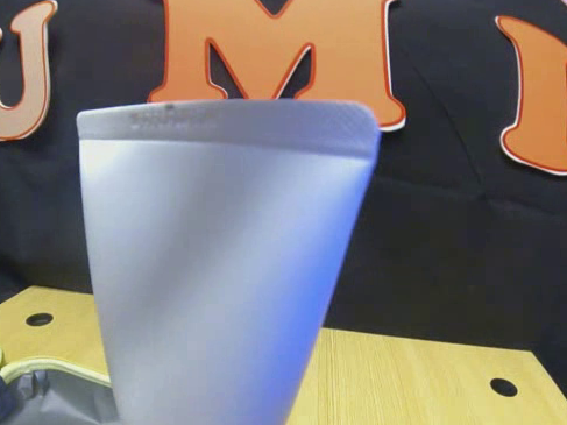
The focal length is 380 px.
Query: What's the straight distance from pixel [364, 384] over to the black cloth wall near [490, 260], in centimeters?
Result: 31.4 cm
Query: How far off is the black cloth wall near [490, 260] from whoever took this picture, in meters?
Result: 0.561 m
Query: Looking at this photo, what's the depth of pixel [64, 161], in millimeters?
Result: 565 mm
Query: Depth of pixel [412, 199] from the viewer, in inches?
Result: 21.5 in
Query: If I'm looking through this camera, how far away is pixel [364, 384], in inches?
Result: 19.1 in
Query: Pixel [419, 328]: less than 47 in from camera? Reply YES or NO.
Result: YES
